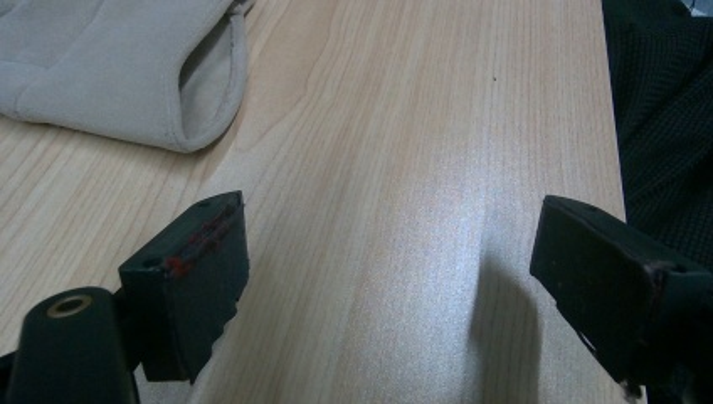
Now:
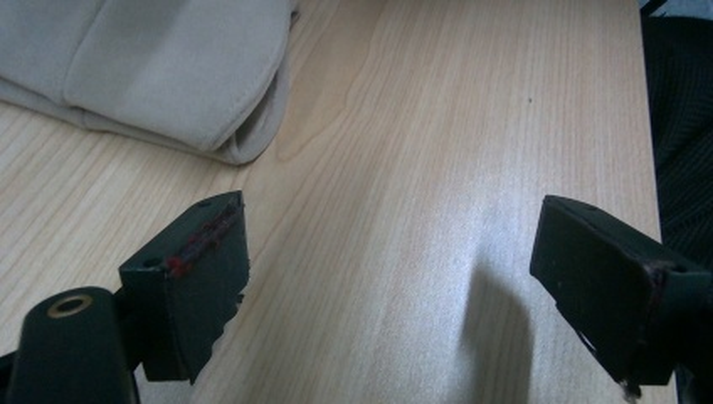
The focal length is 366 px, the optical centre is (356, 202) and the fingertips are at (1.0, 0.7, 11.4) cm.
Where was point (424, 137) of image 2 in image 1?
[388, 120]
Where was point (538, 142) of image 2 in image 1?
[504, 120]
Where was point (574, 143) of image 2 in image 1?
[539, 120]
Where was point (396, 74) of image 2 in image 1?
[357, 58]
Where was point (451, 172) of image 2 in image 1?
[417, 155]
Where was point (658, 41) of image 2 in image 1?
[618, 16]
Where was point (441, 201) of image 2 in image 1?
[406, 184]
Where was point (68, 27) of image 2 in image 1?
out of view
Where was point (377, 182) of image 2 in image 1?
[341, 168]
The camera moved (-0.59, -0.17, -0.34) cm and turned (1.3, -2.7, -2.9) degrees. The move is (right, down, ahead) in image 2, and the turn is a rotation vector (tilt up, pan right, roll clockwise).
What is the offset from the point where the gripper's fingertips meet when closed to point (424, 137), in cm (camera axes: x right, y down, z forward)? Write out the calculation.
Match in image 1: (388, 120)
Lens distortion: small
Without the rotation = (388, 120) rotated by (-1.3, 2.7, 2.9) degrees = (409, 130)
Disparity in x = 409 - 424 = -15 px
Pixels from centre = 409 - 356 = 53 px
Depth = (focal length * move right - pixels from centre * move ahead) / disparity = (366 * (-0.59) - 53 * (-0.34)) / (-15) = (-215.94 - (-18.02)) / (-15) = -197.92 / (-15) = 13.2 cm
Right of the camera = (x - centre x) * depth / focal length = (424 - 356) * 13.2 / 366 = 2.5 cm
Down from the camera = (y - centre y) * depth / focal length = (137 - 202) * 13.2 / 366 = -2.3 cm
Offset = (right, down, depth) - fingertips = (2.5, -2.3, 13.2) - (1.0, 0.7, 11.4) = (1.5, -3.0, 1.8) cm
Would closing now pinch that exact spot? no
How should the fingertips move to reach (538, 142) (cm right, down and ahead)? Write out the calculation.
Match in image 1: (504, 120)
Lens distortion: small, but the point shifts too little to triangulate reliably
Estimated depth ≈ 13.6 cm
Right of the camera = (x - centre x) * depth / focal length = (538 - 356) * 13.6 / 366 = 6.8 cm
Down from the camera = (y - centre y) * depth / focal length = (142 - 202) * 13.6 / 366 = -2.2 cm
Offset = (right, down, depth) - fingertips = (6.8, -2.2, 13.6) - (1.0, 0.7, 11.4) = (5.8, -2.9, 2.2) cm
Would closing now pinch that exact spot? no
